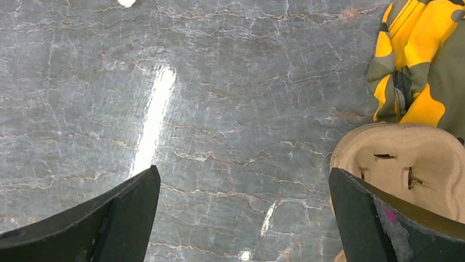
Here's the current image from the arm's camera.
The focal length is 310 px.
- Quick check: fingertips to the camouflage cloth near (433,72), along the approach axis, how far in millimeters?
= 138
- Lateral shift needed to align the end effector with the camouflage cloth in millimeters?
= 172 to the right
